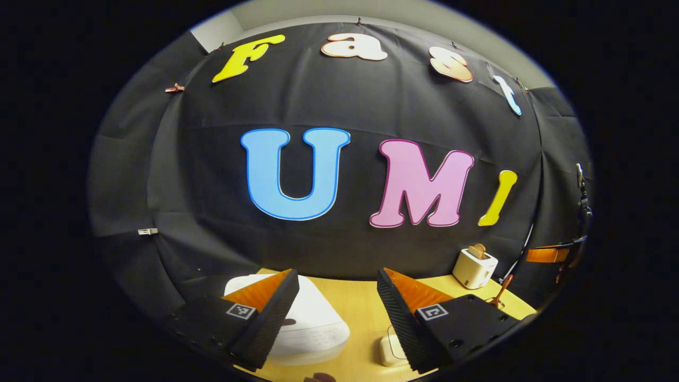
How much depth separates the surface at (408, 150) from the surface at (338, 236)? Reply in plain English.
Depth difference is 0.092 m.
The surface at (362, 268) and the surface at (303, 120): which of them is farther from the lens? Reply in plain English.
The surface at (362, 268), I'd say.
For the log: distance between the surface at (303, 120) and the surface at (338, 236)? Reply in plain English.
Around 0.396 m.
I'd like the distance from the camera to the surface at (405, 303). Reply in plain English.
Around 0.073 m.
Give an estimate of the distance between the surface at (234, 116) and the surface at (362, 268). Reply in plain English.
roughly 0.739 m
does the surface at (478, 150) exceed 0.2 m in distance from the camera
Yep.
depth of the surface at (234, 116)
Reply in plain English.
It's 0.399 m away.
